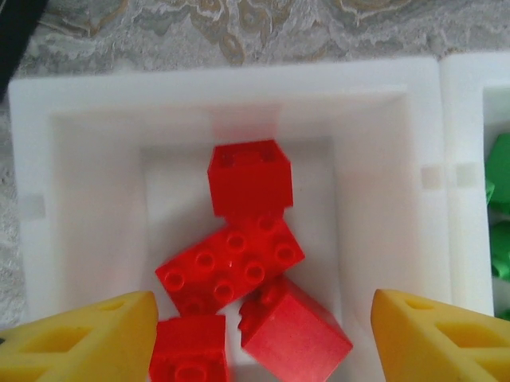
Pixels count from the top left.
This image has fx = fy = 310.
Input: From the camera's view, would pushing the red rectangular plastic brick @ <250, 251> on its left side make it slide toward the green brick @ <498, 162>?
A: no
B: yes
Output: B
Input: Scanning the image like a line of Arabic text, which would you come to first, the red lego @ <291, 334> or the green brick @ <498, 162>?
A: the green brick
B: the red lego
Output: A
